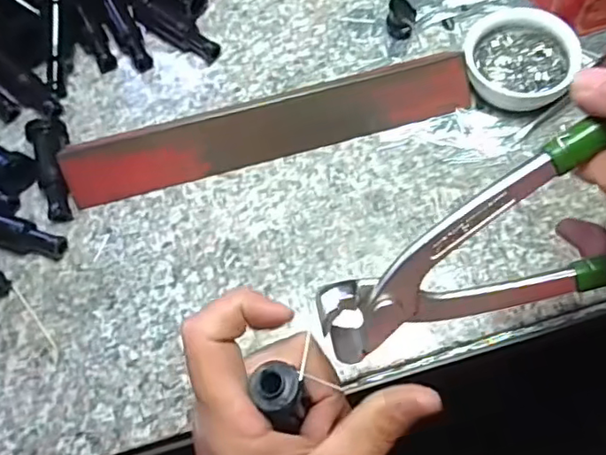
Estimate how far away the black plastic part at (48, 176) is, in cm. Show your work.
Edge pixels: (41, 116), (68, 222)
True span ≈ 6.8 cm
Span in pixels = √((68 - 41)² + (222 - 116)²) = 109 px
Focal length ≈ 590 px
Distance = focal length · true span / span in pixels = 590 · 6.8 / 109 = 36.8 cm
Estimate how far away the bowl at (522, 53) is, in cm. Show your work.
Edge pixels: (463, 60), (582, 60)
True span ≈ 7.9 cm
Span in pixels = 582 - 463 = 119 px
Distance = focal length · true span / span in pixels = 590 · 7.9 / 119 = 39.2 cm
